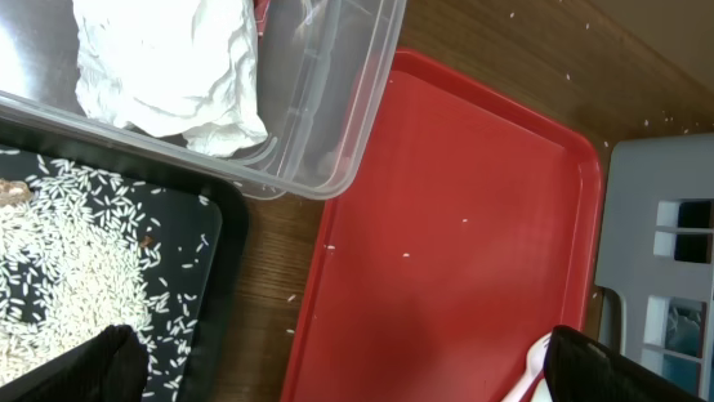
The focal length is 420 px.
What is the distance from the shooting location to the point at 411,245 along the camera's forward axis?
1.134 ft

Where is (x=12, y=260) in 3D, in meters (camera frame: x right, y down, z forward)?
(-0.189, 0.033, 0.223)

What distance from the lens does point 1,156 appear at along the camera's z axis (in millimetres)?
222

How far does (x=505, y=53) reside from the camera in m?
0.404

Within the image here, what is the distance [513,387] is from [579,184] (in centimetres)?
21.6

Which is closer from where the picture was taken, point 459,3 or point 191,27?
point 191,27

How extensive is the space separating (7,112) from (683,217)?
535mm

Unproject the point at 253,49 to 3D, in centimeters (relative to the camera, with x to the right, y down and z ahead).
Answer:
(-6.4, -9.3, 25.5)

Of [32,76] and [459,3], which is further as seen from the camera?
[459,3]

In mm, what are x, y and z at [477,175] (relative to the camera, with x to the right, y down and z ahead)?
(108, -23, 379)

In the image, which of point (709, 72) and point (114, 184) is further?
point (709, 72)

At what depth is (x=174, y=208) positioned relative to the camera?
263 millimetres

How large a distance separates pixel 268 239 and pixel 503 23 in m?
0.304

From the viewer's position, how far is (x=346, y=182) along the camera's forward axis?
203 millimetres

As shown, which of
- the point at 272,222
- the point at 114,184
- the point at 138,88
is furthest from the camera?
the point at 272,222

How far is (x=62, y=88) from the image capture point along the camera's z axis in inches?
9.30

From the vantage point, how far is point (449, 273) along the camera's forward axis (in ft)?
1.189

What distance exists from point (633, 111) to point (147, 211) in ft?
1.739

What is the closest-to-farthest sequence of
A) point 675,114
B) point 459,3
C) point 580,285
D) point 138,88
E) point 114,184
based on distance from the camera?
point 138,88
point 114,184
point 459,3
point 580,285
point 675,114

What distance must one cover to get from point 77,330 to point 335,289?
165mm

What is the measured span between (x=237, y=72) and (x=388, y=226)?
0.532 ft

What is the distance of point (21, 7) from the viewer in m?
0.229

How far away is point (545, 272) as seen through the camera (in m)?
0.418
